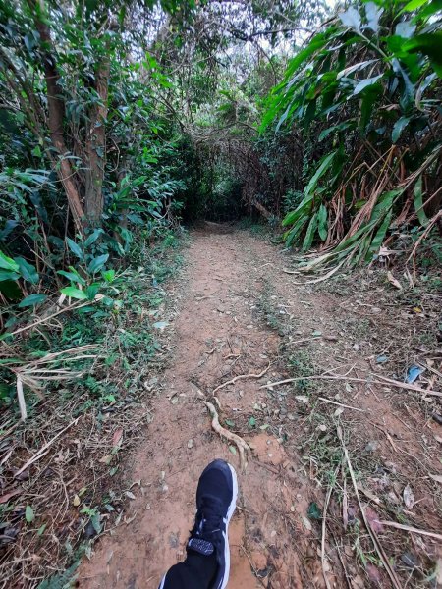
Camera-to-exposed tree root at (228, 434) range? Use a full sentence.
The exposed tree root at (228, 434) sits 1.50 m from the camera.
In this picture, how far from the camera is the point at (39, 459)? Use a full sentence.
The distance from the camera to the point at (39, 459) is 1.45 m.
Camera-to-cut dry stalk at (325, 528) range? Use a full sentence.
Measured from the camera, the cut dry stalk at (325, 528) is 1.17 m away.
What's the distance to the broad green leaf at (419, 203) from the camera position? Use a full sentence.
From the lens, the broad green leaf at (419, 203) is about 2.36 m away.
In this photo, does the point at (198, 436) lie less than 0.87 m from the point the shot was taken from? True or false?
False
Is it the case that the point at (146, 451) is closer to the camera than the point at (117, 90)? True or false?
True
